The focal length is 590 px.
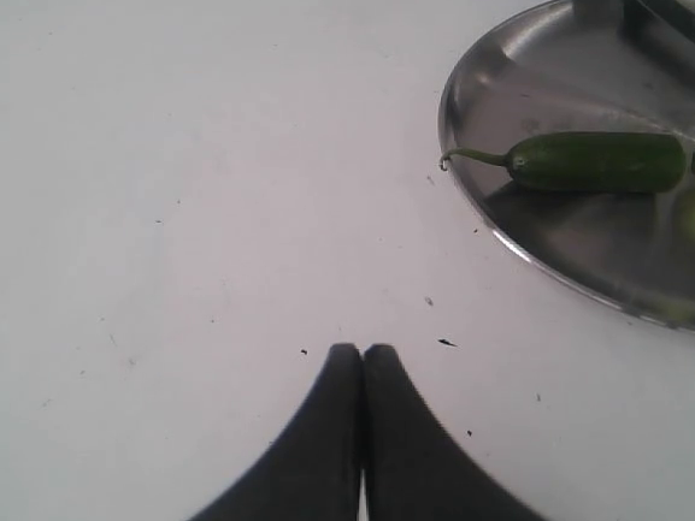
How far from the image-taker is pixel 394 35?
394 millimetres

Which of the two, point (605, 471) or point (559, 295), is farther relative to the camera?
point (559, 295)

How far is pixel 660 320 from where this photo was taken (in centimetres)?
22.8

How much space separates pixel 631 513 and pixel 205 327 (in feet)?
0.583

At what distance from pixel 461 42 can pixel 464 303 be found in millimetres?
202

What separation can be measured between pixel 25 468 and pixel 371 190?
0.192m

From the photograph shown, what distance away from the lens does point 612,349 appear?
0.236 metres

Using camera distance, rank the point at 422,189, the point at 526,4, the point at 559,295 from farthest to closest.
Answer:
1. the point at 526,4
2. the point at 422,189
3. the point at 559,295

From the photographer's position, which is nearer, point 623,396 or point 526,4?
point 623,396

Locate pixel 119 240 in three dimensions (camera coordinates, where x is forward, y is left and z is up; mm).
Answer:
(306, 116, 11)

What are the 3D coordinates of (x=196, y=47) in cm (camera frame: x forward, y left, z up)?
(41.5, 10.6, 15.1)

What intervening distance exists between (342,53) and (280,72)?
44 mm

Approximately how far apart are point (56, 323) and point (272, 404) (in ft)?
0.377

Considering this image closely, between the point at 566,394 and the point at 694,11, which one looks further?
the point at 694,11

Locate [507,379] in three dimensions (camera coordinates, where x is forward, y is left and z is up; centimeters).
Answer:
(23.4, -6.2, -4.6)

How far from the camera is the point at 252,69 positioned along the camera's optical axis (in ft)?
1.279

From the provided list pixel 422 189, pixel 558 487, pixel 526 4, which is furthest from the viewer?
pixel 526 4

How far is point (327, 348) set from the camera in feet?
0.826

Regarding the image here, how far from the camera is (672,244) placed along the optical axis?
26.3cm

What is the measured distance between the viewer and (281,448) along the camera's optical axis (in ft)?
0.266

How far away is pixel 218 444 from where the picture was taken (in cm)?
23.2

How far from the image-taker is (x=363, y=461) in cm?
9.6

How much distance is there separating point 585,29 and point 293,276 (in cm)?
23.1
